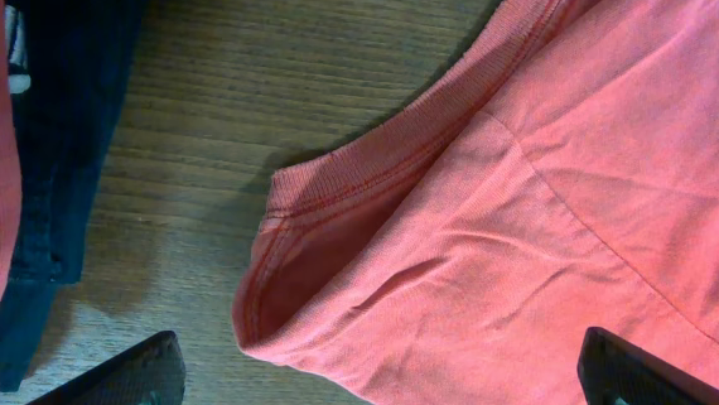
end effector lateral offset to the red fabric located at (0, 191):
left by 3.7 inches
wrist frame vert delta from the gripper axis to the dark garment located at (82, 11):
up by 2.8 inches
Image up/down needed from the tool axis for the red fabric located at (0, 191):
up
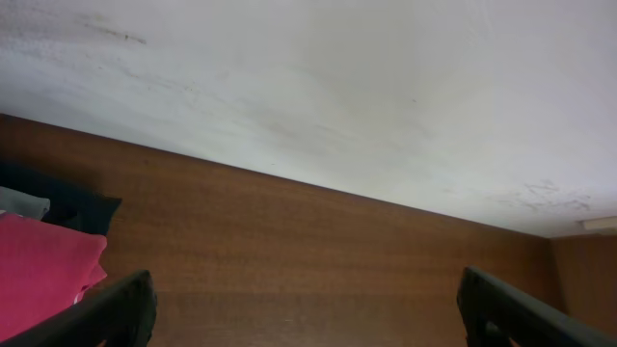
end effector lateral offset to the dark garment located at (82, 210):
left by 7.7 inches
